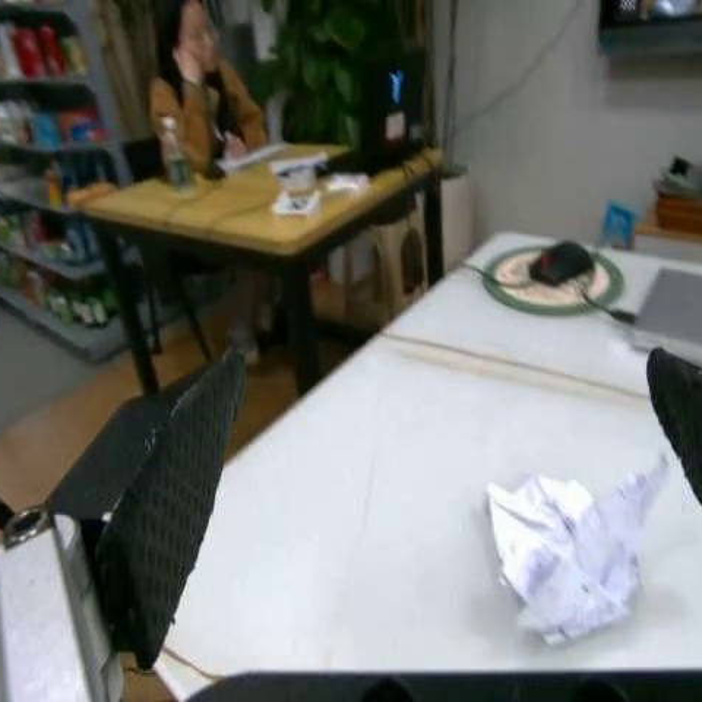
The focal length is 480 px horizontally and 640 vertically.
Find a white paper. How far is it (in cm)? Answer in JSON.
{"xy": [587, 595], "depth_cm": 34.3}
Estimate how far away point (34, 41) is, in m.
2.092
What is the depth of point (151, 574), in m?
0.077
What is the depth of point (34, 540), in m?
0.065
